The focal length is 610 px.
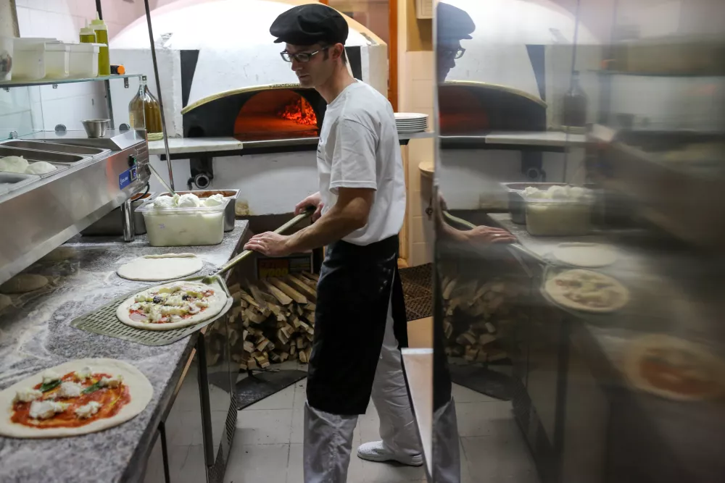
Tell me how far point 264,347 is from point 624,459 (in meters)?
3.24

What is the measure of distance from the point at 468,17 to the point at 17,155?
1990 millimetres

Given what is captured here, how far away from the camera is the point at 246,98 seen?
3.54m

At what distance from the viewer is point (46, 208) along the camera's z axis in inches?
67.0

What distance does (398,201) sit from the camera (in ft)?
7.10

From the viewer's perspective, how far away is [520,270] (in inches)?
17.1

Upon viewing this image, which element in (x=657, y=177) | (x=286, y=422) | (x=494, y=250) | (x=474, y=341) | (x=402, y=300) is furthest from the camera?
(x=286, y=422)

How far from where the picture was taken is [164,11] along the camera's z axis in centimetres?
372

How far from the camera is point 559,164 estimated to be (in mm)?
341

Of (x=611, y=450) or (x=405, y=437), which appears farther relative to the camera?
(x=405, y=437)

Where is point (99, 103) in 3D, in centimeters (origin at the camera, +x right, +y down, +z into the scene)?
(-150, -79, 346)

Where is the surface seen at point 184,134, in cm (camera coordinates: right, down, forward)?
(-102, -61, 346)

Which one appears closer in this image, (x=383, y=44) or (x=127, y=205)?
(x=127, y=205)

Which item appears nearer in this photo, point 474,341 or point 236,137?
point 474,341

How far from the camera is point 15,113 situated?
252 cm

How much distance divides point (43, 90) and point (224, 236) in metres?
1.07

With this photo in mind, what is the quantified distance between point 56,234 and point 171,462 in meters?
0.76

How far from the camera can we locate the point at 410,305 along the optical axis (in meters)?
4.23

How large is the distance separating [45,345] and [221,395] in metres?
0.85

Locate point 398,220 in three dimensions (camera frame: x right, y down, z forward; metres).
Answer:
(0.13, -0.07, 2.15)

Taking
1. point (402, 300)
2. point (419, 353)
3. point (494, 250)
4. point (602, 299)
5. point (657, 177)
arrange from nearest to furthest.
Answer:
point (657, 177) → point (602, 299) → point (494, 250) → point (419, 353) → point (402, 300)

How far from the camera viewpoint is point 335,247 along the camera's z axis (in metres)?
2.12

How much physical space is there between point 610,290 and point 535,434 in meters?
0.19
